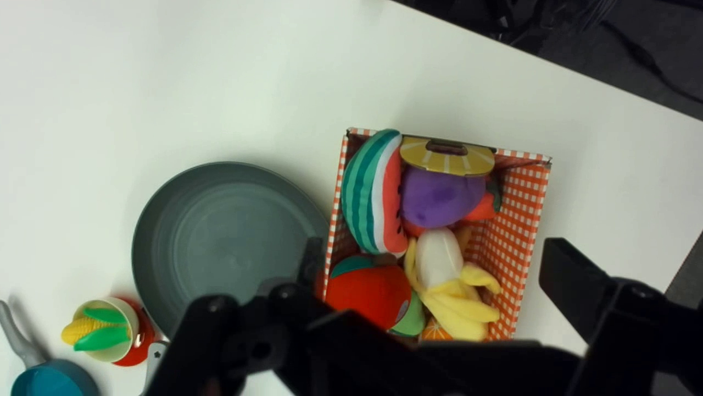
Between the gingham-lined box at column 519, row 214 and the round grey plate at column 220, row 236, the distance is thirty-four centimetres.
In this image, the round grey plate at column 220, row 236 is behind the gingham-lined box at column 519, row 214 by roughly twelve centimetres.
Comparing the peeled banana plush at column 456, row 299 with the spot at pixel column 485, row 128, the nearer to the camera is the peeled banana plush at column 456, row 299.
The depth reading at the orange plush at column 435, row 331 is forty-three centimetres.
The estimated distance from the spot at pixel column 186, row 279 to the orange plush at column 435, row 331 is thirty-one centimetres.
